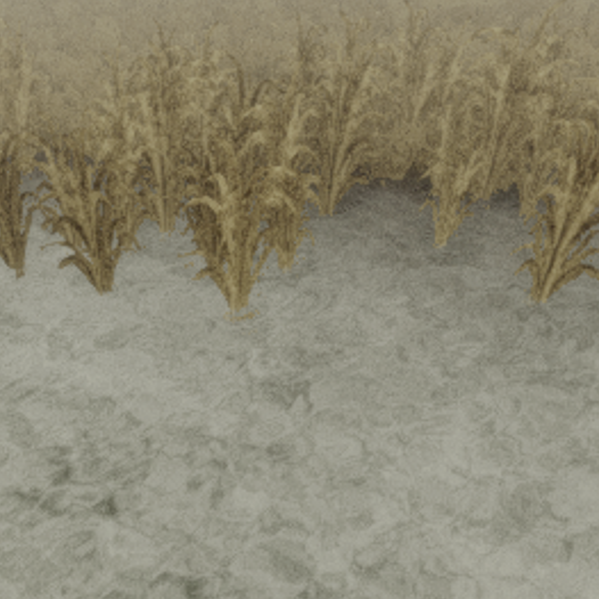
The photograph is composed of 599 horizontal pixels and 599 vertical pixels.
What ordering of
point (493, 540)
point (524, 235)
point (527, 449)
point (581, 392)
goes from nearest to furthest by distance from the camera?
1. point (493, 540)
2. point (527, 449)
3. point (581, 392)
4. point (524, 235)

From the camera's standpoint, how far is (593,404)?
7.00m

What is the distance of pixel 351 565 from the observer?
5.28m

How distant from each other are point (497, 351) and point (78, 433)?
404cm

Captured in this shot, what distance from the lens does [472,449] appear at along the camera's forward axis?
6.39 m

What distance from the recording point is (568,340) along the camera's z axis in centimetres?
775

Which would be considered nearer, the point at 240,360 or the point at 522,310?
the point at 240,360

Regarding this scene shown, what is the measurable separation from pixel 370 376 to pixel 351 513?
168 centimetres

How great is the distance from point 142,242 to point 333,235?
89.8 inches

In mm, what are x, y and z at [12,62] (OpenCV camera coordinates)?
(-4052, -3296, 10171)

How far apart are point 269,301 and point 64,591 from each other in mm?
4006

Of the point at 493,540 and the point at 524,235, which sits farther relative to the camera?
the point at 524,235

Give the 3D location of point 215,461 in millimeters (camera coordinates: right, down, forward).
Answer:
(-711, 1367, 5984)

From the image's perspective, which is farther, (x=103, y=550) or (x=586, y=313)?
(x=586, y=313)

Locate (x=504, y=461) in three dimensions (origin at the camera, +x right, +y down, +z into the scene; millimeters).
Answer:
(1593, 1359, 6313)

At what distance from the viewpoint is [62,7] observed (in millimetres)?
15651

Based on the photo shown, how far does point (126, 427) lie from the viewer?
623 cm

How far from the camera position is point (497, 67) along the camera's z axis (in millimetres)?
9405

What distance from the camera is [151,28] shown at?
50.6 ft

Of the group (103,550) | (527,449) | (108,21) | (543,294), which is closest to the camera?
(103,550)

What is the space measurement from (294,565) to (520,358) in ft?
10.8

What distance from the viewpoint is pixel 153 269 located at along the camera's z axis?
27.5 feet

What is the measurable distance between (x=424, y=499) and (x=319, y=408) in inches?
48.9
